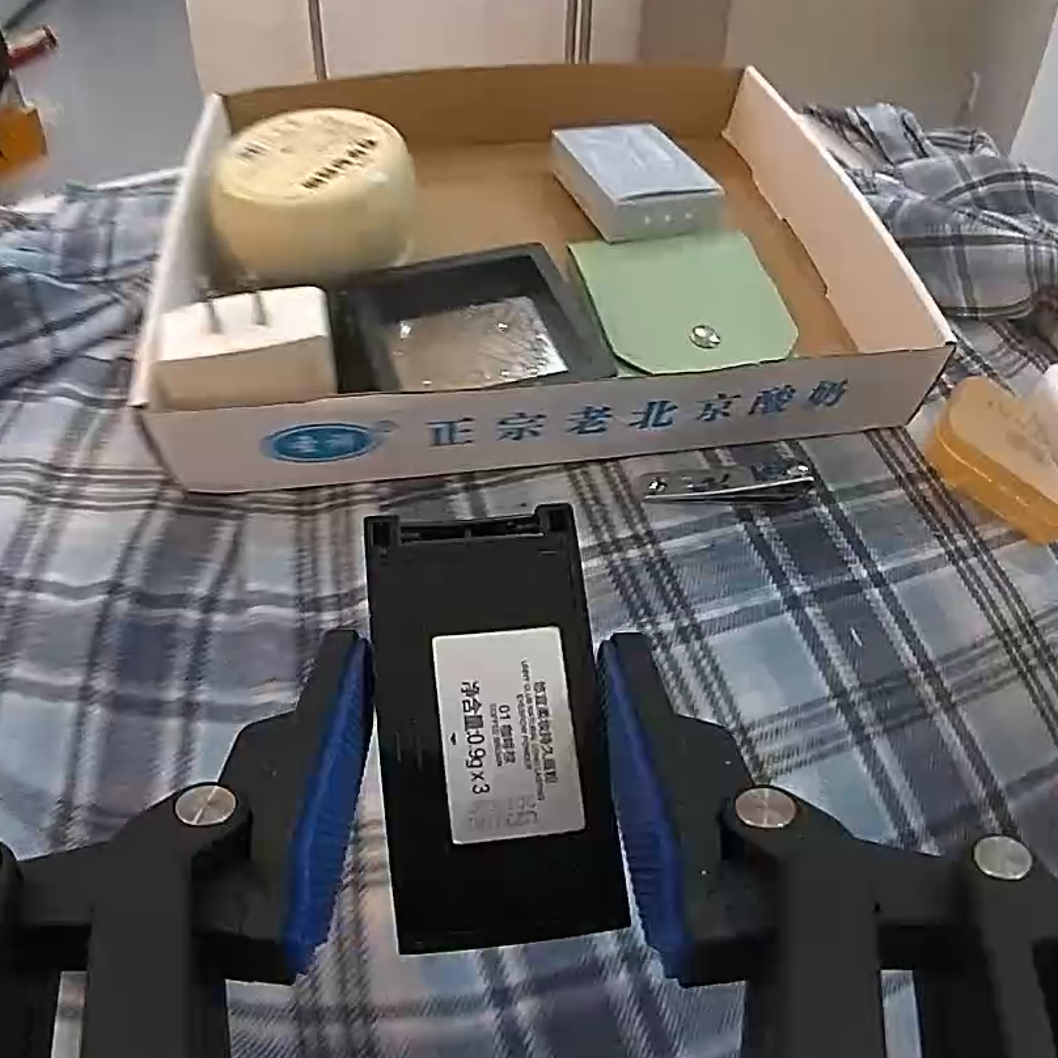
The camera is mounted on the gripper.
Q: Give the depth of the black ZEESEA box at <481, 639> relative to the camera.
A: Around 11.6 centimetres.
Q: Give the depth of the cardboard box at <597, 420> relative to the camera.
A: Around 21.8 centimetres.
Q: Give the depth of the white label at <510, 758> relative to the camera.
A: Around 10.8 centimetres.
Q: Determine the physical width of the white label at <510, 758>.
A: 1.8 centimetres, roughly.
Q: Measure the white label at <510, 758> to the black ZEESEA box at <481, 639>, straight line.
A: 1.8 centimetres
